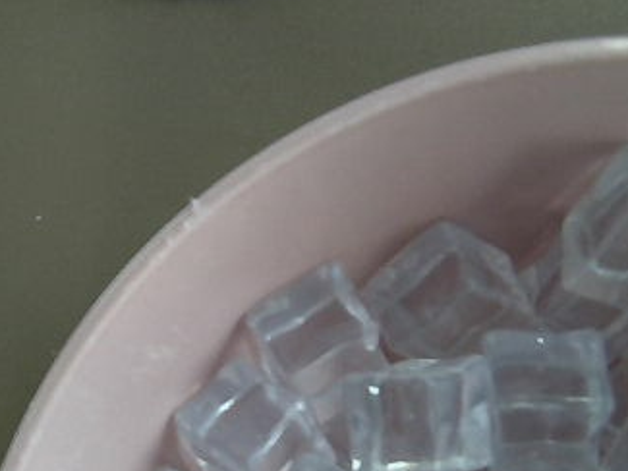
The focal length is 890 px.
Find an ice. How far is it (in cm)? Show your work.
Location: (551, 375)
Edge pixels: (545, 333), (554, 468)
Apparent size = √((554 - 545)² + (468 - 333)²) = 135 px
Actual size ≈ 2.6 cm
Distance from the camera = focal length · actual size / apparent size = 890 · 2.6 / 135 = 17.1 cm
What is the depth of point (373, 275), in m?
0.180
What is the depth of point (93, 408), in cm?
15.2
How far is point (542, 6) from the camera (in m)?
0.244
